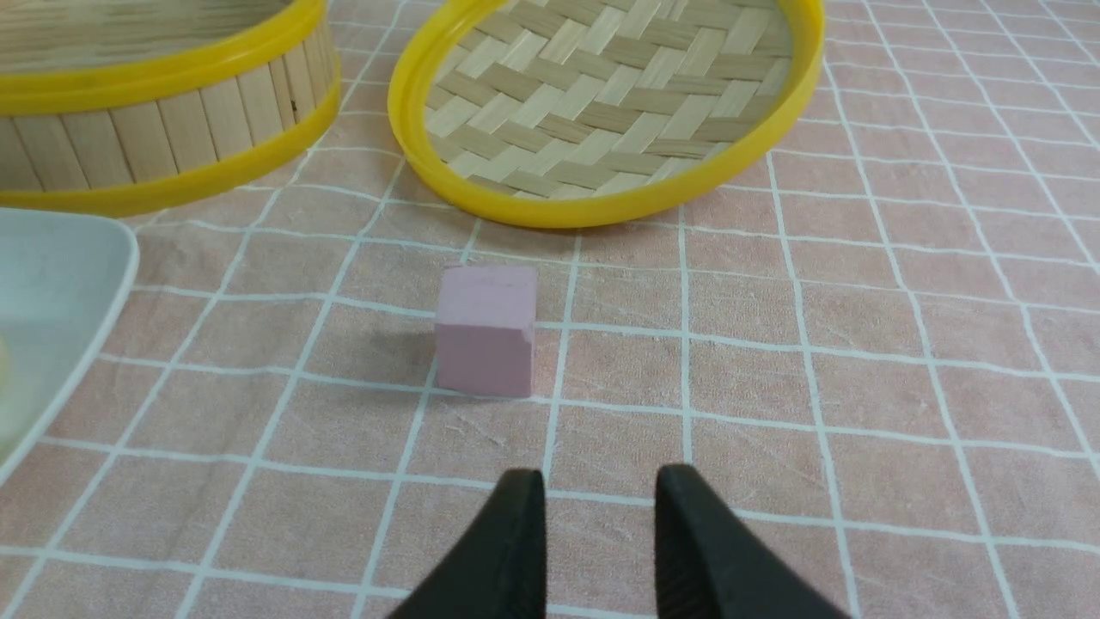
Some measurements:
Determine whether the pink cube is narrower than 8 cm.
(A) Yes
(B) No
(A)
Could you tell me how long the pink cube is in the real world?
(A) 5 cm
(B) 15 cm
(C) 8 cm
(A)
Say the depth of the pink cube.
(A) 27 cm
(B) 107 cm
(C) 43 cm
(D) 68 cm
(A)
